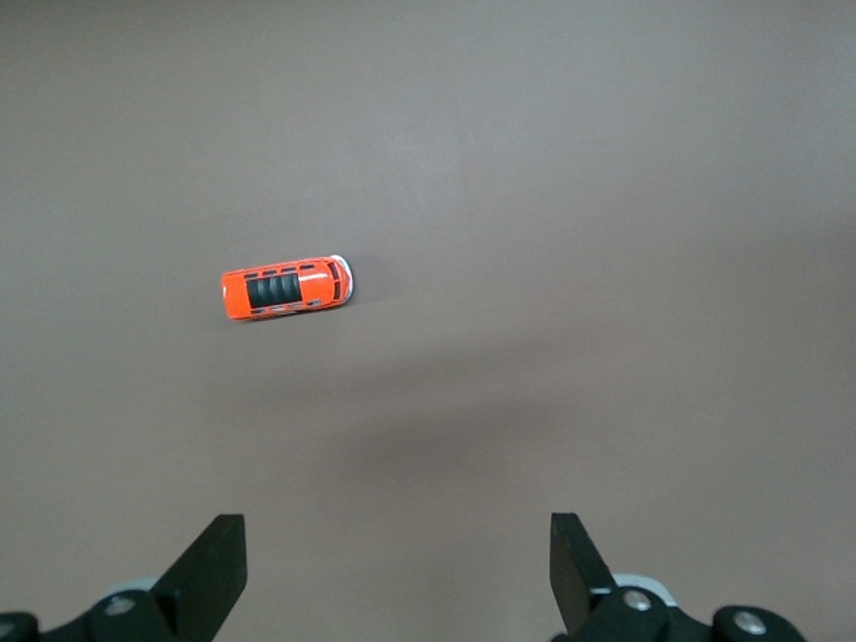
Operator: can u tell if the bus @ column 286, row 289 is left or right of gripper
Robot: I'm going with left.
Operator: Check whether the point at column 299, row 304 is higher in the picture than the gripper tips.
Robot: Yes.
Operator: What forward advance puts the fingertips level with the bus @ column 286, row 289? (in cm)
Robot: 33.9 cm from the fingertips.
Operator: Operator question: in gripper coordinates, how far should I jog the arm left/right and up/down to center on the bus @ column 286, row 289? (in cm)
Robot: Move 12.9 cm left and 6.8 cm up.
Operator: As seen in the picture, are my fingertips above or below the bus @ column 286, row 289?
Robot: The fingertips appear below the bus @ column 286, row 289 in the picture.
